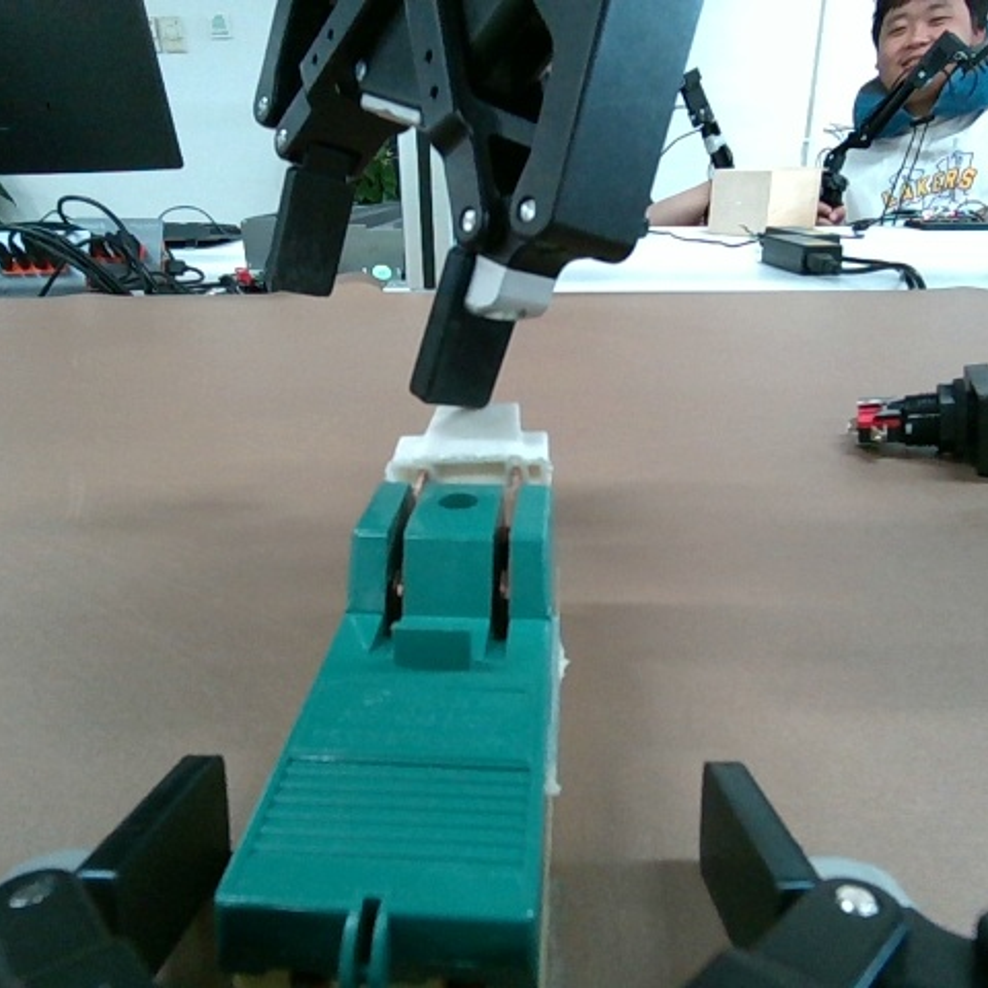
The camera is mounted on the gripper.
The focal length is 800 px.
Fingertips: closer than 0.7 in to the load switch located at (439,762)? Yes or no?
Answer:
no
